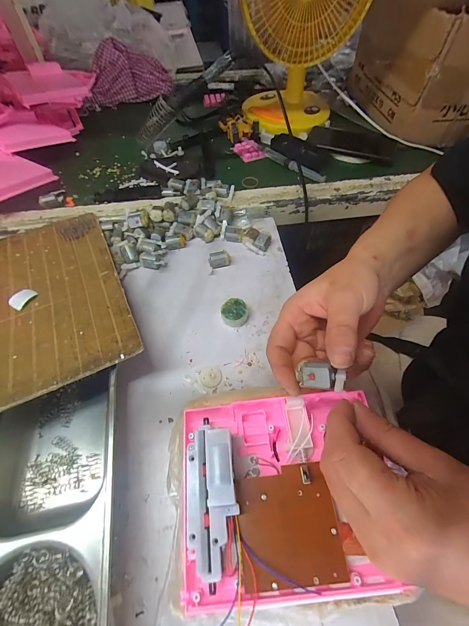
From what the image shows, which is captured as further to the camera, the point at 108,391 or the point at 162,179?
the point at 162,179

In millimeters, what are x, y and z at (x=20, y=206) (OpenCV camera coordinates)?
(-342, -169, 452)

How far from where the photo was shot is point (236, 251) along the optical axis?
424 millimetres

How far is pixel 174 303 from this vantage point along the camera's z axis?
1.231 ft

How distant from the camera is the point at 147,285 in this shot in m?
0.392

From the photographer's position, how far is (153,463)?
27.1 centimetres

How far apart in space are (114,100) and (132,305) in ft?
2.054

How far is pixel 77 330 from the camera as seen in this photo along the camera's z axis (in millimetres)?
298

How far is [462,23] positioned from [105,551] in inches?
30.38

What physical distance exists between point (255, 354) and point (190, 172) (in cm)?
37.0

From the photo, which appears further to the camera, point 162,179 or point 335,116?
point 335,116

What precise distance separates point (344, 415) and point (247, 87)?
86.1cm

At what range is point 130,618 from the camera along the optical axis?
0.213 meters

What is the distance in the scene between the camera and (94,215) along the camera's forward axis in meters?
0.445

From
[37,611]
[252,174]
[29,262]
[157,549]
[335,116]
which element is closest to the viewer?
[37,611]

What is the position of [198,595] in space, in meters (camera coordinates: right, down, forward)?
(-0.025, 0.191, 0.192)

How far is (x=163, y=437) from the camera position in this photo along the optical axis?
0.928ft

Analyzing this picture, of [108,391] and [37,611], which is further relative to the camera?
[108,391]

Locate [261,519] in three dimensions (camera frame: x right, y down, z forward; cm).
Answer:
(2.1, 15.4, 21.3)

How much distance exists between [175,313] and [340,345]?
0.738 ft

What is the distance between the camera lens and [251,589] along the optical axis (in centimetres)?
19.3

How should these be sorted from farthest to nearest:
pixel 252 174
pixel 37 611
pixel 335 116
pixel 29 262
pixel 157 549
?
pixel 335 116
pixel 252 174
pixel 29 262
pixel 157 549
pixel 37 611

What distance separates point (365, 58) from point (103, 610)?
981 mm
